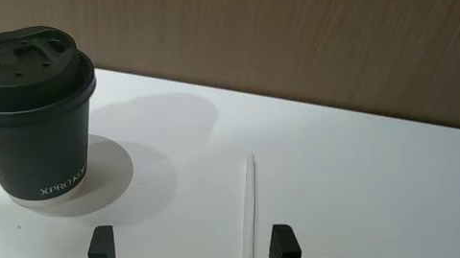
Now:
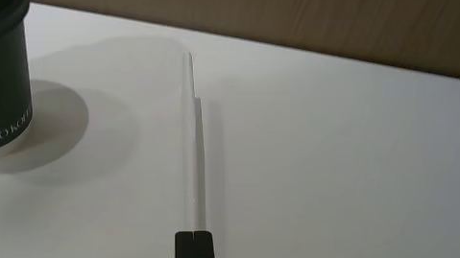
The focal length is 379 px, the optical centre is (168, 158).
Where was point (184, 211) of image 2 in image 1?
[222, 249]
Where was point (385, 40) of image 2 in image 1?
[387, 95]
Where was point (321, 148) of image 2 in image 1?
[336, 192]
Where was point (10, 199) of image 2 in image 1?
[73, 239]
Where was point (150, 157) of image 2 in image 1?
[189, 202]
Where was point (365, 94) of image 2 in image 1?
[372, 144]
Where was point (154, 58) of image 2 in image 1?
[185, 115]
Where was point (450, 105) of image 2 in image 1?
[449, 153]
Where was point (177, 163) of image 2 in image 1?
[212, 207]
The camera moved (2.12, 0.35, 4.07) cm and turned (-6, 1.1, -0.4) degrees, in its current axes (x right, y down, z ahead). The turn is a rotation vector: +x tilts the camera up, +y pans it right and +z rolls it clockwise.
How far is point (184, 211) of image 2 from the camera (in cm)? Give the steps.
Same point in image 1: (222, 249)
Lens distortion: small
Corrected for the turn = (222, 249) rotated by (6, -1.1, 0.4) degrees = (213, 208)
Shift in x = 213 − 184 = 29 px
Pixels from centre = 213 − 168 = 45 px
Depth = (focal length × move right − pixels from centre × move ahead) ÷ shift = (379 × 2.12 − 45 × 4.07) ÷ 29 = (803.48 − 183.15) ÷ 29 = 620.33 ÷ 29 = 21.4 cm
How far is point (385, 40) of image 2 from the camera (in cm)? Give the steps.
Same point in image 1: (387, 95)
Lens distortion: small
Corrected for the turn = (387, 95) rotated by (6, -1.1, 0.4) degrees = (383, 56)
Shift in y = 56 − 40 = 16 px
Pixels from centre = 56 − 158 = -102 px
Depth = (focal length × move down − pixels from centre × move ahead) ÷ shift = (379 × 0.35 − (-102) × 4.07) ÷ 16 = (132.65 − (-415.14)) ÷ 16 = 547.79 ÷ 16 = 34.2 cm
